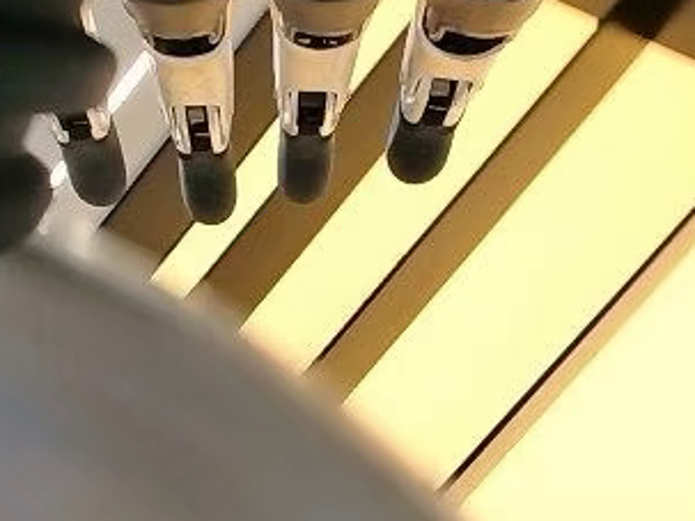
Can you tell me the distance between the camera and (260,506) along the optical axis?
146 millimetres

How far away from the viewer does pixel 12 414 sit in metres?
0.138

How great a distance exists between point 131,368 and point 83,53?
83mm

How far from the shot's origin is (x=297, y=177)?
0.149 metres

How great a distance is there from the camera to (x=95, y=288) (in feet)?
0.417

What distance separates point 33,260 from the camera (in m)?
0.123

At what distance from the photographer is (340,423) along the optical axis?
14.6 centimetres

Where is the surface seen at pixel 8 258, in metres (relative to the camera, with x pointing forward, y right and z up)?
(0.123, -0.060, 0.001)

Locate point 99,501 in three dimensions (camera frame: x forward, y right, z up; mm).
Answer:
(145, -53, -51)

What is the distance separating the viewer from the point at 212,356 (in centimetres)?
13.4

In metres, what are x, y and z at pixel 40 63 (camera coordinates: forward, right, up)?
(0.057, -0.024, 0.016)

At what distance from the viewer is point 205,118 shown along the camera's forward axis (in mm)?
133

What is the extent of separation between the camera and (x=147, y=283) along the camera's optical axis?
13.0 cm
